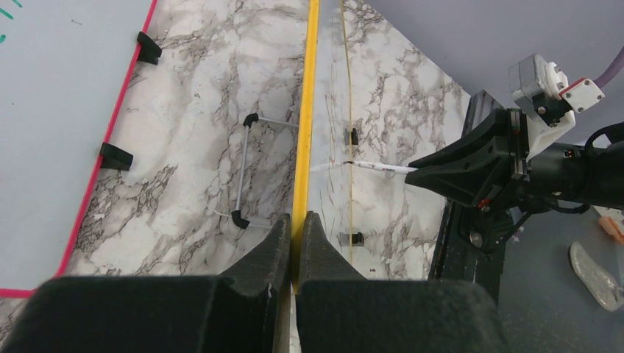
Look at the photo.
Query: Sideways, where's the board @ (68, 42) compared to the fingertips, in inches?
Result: Just about 8.3 in left.
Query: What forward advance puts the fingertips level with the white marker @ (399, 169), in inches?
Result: Around 6.9 in forward.
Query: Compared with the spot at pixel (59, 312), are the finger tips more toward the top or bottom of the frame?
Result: The finger tips are closer to the top edge than the spot at pixel (59, 312).
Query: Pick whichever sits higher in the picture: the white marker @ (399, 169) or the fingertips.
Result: The white marker @ (399, 169) is higher in the picture.
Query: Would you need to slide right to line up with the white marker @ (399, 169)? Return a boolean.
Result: True
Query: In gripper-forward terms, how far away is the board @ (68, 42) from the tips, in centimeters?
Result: 19.4 cm along the approach axis.
